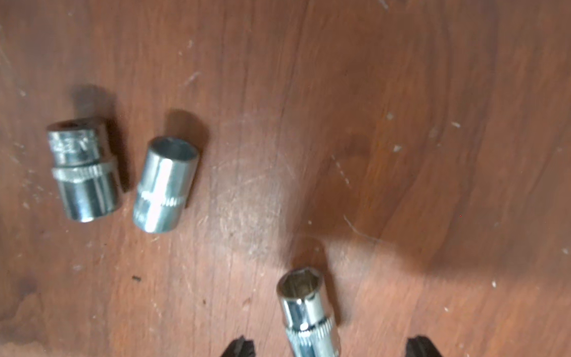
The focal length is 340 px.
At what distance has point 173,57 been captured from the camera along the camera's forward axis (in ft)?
0.330

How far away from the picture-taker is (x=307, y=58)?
93 millimetres

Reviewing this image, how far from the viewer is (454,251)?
0.104 m

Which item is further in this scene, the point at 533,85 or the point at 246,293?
the point at 246,293

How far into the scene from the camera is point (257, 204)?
11.2 centimetres

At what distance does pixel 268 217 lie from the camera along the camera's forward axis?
113 millimetres

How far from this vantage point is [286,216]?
11.1 cm

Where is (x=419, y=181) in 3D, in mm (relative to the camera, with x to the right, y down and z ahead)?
(41, 1, 98)

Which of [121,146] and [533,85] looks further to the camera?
[121,146]

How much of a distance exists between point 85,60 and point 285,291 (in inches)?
3.38

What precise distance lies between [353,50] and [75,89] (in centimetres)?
8.3

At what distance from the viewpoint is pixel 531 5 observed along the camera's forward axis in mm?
76

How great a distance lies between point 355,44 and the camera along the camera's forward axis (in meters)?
0.089

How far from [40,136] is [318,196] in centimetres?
8.9

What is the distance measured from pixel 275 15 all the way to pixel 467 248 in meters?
0.087

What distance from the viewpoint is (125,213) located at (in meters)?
0.124

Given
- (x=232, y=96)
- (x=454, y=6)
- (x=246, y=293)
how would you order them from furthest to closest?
(x=246, y=293) > (x=232, y=96) > (x=454, y=6)

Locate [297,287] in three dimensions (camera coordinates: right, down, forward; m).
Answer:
(0.005, 0.032, 0.108)

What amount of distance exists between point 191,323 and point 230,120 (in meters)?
0.076

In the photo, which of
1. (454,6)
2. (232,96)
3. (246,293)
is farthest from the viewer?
(246,293)

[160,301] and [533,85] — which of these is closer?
[533,85]

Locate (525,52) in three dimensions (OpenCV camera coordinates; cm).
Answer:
(6.3, -3.1, 8.0)

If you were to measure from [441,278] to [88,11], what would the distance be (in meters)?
0.129
